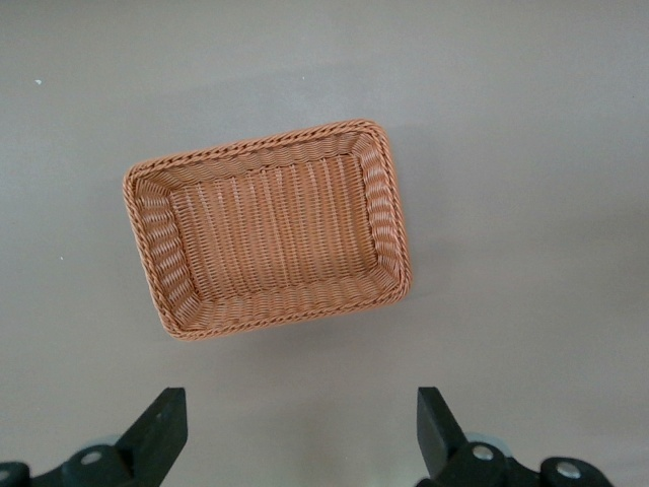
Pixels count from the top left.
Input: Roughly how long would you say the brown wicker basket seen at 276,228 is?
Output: 34.0 cm
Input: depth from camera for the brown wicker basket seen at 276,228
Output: 56.0 cm
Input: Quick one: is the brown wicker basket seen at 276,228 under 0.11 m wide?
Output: no
